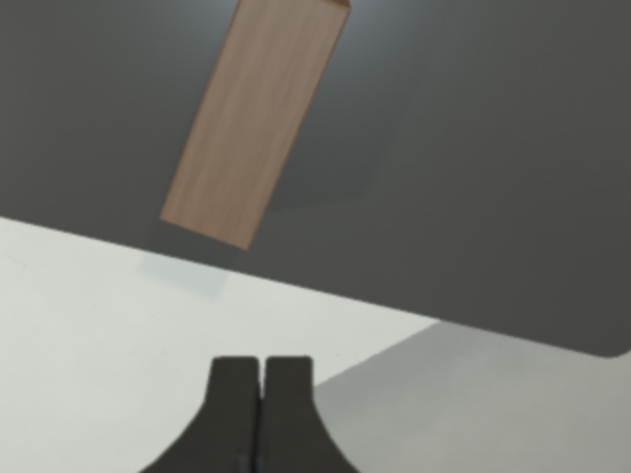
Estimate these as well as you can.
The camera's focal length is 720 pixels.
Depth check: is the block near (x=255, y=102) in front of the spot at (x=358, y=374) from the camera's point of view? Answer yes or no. Yes
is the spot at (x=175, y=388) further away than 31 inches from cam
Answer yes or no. No
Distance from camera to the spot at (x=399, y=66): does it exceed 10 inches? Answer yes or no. Yes
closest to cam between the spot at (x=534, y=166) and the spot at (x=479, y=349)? Going with the spot at (x=534, y=166).
